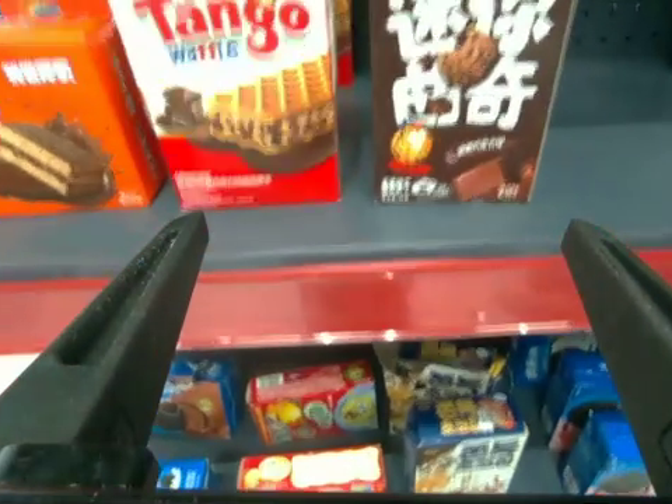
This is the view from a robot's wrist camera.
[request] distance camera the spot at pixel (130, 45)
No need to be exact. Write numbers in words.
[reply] Two hundred twenty-three millimetres
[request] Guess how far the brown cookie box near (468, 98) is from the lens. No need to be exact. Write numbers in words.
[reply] Two hundred twenty-seven millimetres
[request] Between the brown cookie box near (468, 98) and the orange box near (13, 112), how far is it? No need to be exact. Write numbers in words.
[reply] Two hundred thirty-nine millimetres
